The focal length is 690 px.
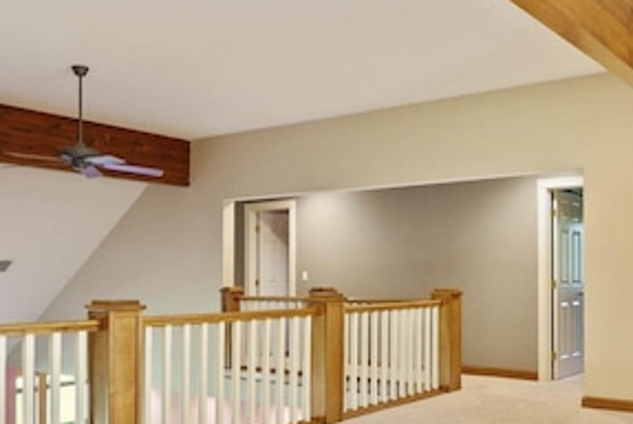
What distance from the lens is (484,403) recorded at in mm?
5423

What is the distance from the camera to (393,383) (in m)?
5.63

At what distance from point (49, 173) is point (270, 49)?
3.51 metres

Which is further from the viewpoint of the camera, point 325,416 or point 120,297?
point 120,297

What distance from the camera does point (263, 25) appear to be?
14.8ft

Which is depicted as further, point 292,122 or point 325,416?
point 292,122

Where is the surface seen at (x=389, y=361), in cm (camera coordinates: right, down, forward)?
(61, 124, 563)

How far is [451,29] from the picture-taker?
441 centimetres

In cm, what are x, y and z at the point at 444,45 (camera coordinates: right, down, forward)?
(88, -112, 472)

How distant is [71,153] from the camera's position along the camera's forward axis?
564 cm

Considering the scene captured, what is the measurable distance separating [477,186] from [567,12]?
16.1 feet

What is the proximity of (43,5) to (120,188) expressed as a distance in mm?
4205

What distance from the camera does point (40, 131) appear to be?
23.3ft

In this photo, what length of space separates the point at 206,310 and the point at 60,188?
6.50ft

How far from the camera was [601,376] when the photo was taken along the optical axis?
5.03 meters

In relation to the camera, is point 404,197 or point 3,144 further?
point 404,197

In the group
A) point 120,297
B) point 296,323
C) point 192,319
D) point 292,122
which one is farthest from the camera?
point 120,297

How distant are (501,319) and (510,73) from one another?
2.91 metres

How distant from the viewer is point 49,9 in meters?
4.37

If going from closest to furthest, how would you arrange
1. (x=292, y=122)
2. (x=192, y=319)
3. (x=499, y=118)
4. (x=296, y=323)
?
(x=192, y=319)
(x=296, y=323)
(x=499, y=118)
(x=292, y=122)

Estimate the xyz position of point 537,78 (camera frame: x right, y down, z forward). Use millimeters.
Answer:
(1776, -1063, 5451)

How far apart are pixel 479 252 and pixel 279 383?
11.4 ft

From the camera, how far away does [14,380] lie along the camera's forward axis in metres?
9.67
